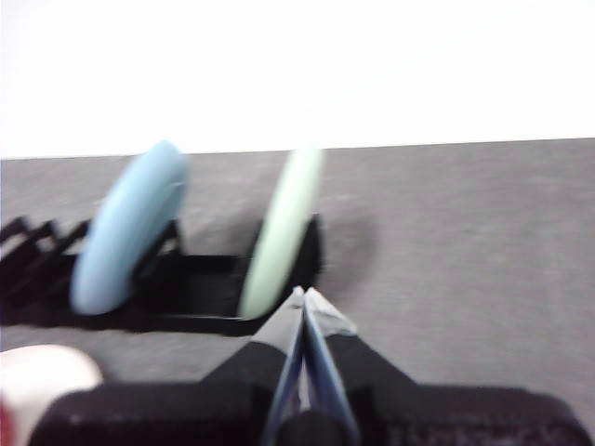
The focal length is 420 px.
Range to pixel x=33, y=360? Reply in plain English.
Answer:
It's about 411 mm away.
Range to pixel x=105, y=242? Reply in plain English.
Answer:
It's about 361 mm away.
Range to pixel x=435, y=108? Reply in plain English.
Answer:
It's about 759 mm away.
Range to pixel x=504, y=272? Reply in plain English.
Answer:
It's about 475 mm away.
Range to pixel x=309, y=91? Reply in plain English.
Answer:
It's about 780 mm away.
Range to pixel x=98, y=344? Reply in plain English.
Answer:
It's about 454 mm away.
